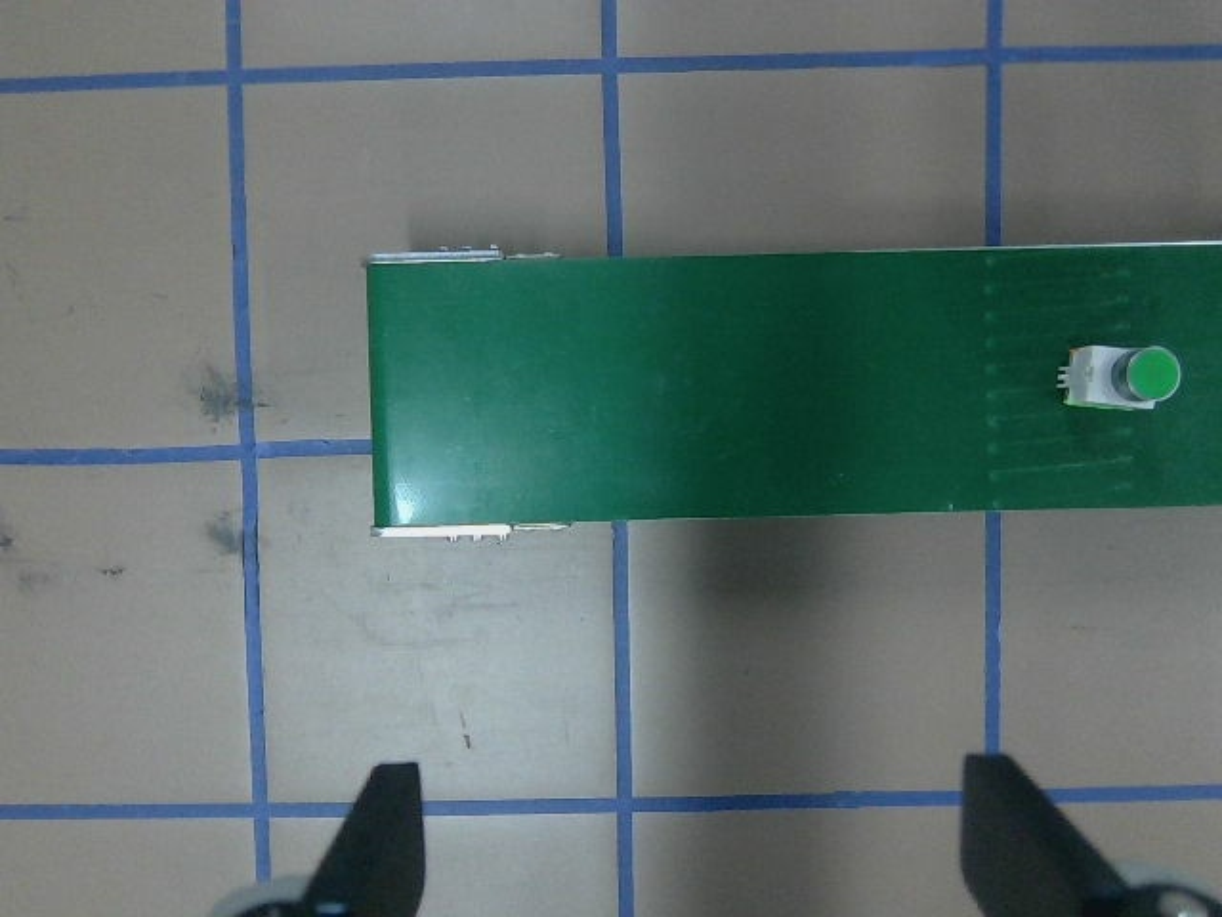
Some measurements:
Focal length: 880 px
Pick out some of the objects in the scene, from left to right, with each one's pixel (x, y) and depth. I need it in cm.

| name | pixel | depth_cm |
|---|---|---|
| green rectangular board | [884, 381] | 50.4 |
| green push button | [1154, 373] | 46.0 |

